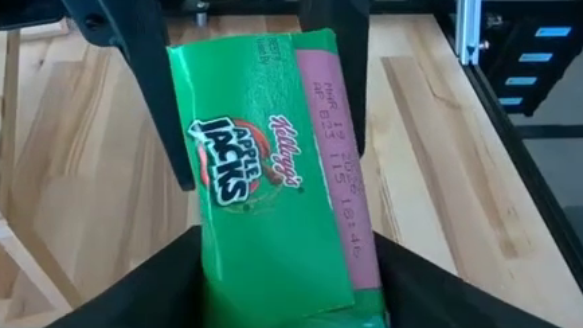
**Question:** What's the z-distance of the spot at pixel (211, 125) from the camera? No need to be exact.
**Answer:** About 9 cm from the camera.

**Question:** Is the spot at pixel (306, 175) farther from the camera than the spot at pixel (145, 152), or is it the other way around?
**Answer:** Farther: the spot at pixel (145, 152)

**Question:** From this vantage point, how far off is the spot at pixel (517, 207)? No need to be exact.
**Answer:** That's 42 cm.

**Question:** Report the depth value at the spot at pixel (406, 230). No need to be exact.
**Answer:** Estimated at 39 cm.

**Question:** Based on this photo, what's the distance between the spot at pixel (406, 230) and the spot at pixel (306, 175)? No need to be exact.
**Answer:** I'd say 32 cm.

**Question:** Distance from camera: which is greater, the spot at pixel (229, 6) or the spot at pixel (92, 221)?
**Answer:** Farther: the spot at pixel (229, 6)

